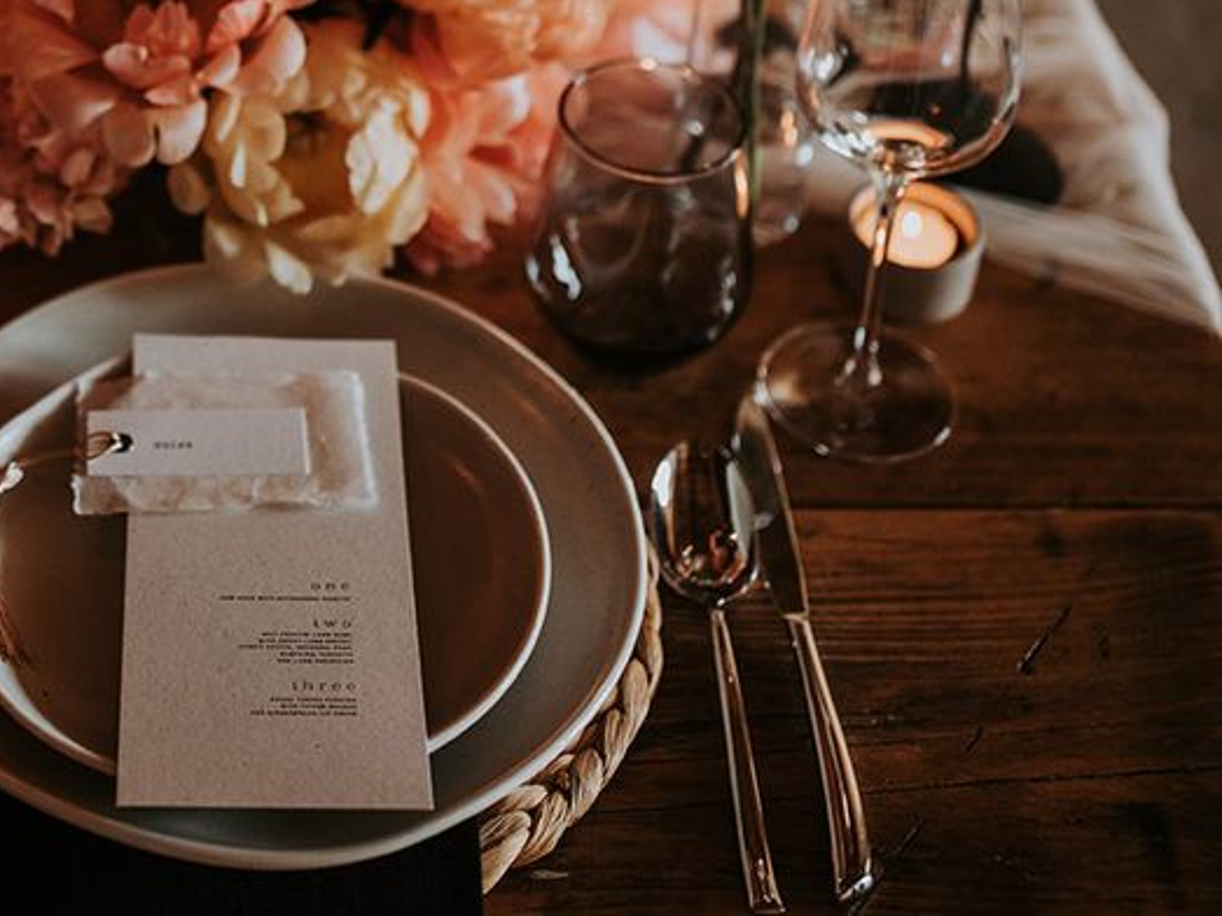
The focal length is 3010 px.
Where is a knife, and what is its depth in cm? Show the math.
Location: (802, 646)
Opposite edges: (746, 398), (863, 893)
Apparent size = √((863 - 746)² + (893 - 398)²) = 509 px
Real size ≈ 18.8 cm
Depth = focal length × real size / apparent size = 3010 × 18.8 / 509 = 111.2 cm
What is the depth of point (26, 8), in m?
1.143
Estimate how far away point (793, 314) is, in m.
1.261
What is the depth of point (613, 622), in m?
1.066
